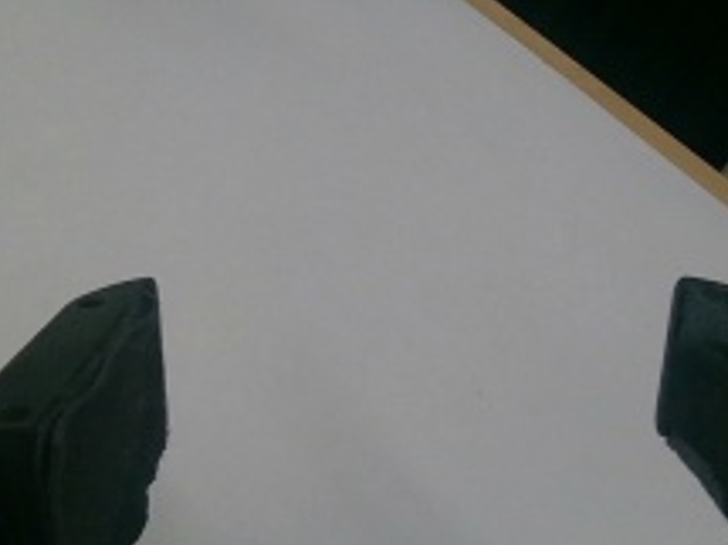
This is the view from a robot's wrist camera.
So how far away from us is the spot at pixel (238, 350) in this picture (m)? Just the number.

0.205

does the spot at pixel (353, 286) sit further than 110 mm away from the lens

yes

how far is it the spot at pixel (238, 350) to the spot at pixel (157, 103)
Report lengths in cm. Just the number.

11.4

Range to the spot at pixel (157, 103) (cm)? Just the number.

27.0

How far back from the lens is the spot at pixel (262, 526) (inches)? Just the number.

6.8

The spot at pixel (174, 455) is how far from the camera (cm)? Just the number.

17.5

